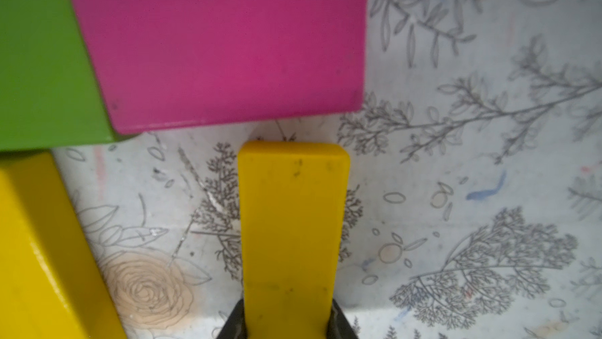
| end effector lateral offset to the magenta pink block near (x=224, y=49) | Left 1.4 centimeters. |
